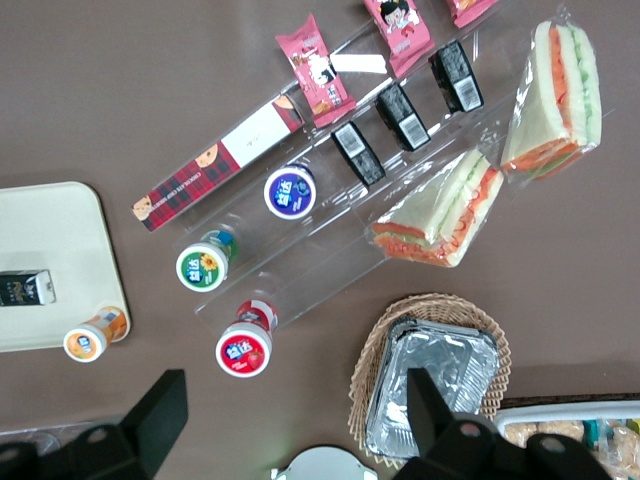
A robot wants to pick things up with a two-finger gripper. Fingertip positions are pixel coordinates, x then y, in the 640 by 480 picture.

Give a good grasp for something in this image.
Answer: [[184, 238], [233, 282]]

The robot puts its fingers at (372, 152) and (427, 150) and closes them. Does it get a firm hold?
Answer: No

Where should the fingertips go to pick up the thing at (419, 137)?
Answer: [[380, 132], [418, 105]]

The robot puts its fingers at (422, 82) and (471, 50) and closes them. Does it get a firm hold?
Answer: Yes

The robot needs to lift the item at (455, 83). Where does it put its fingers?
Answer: [[436, 114], [473, 54]]

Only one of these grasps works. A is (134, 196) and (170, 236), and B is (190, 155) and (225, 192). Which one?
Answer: B

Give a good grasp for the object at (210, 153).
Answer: [[206, 143], [236, 185]]

